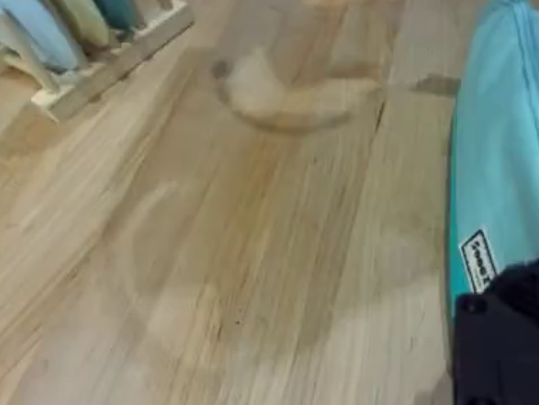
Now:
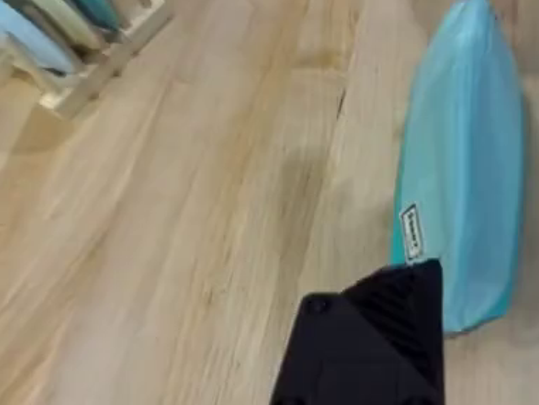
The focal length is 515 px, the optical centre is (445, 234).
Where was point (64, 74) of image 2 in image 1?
[65, 71]
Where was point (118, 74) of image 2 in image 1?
[126, 77]
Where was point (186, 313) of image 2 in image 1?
[187, 349]
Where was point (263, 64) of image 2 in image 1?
[292, 73]
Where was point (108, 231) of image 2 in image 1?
[96, 247]
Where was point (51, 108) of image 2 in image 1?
[44, 106]
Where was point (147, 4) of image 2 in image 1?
[168, 7]
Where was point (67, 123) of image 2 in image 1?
[60, 125]
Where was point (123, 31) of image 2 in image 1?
[138, 32]
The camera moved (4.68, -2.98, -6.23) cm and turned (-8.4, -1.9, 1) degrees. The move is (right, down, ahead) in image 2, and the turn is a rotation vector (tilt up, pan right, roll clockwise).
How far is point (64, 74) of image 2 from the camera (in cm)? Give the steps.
Same point in image 1: (65, 71)
Lens distortion: small
Without the rotation = (65, 71) rotated by (8.4, 1.9, -1) degrees = (66, -5)
Parallax in y = -5 - 74 = -79 px
Pixels from centre = -5 - 234 = -239 px
Depth = (focal length · move down - pixels from centre · move ahead) / parallax = (515 · (-2.98) - (-239) · (-6.23)) / (-79) = (-1534.7 - 1488.97) / (-79) = -3023.67 / (-79) = 38.3 cm
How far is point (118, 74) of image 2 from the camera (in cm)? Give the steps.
Same point in image 1: (126, 77)
Lens distortion: small
Without the rotation = (126, 77) rotated by (8.4, 1.9, -1) degrees = (129, 0)
Parallax in y = 0 - 74 = -74 px
Pixels from centre = 0 - 234 = -234 px
Depth = (focal length · move down - pixels from centre · move ahead) / parallax = (515 · (-2.98) - (-234) · (-6.23)) / (-74) = (-1534.7 - 1457.82) / (-74) = -2992.52 / (-74) = 40.4 cm
